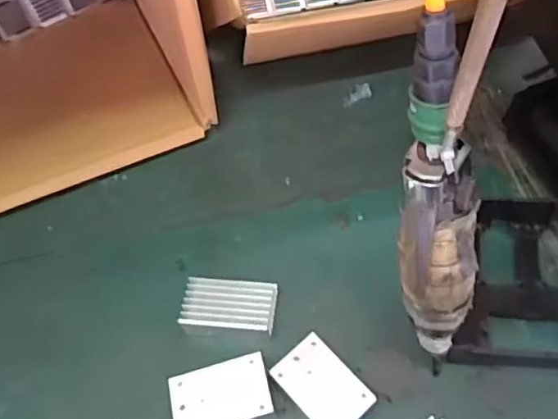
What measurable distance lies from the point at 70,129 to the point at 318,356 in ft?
1.054

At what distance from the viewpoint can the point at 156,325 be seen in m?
0.483

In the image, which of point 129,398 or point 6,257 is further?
point 6,257

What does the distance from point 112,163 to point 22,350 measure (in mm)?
172

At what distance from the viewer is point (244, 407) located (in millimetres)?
419

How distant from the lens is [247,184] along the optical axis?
0.547m

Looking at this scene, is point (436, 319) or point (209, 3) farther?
point (209, 3)

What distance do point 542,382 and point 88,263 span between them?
0.372 meters

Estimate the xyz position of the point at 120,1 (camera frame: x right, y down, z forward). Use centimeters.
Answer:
(-16.6, -22.2, 65.6)

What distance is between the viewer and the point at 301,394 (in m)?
0.420

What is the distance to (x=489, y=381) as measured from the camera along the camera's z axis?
1.445ft

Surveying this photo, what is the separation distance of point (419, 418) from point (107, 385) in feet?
0.749

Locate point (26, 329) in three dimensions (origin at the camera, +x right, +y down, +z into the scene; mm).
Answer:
(-189, 90, 492)

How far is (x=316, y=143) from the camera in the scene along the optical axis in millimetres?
554

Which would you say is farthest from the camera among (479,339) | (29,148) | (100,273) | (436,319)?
(29,148)

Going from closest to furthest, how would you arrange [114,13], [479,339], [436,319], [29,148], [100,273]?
[436,319]
[479,339]
[100,273]
[29,148]
[114,13]

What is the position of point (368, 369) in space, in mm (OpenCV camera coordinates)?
(68, 120, 453)

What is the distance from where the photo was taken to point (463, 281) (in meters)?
0.340

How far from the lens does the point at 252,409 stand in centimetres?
41.8

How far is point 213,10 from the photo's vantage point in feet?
1.745

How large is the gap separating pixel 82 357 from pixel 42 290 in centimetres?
6.8
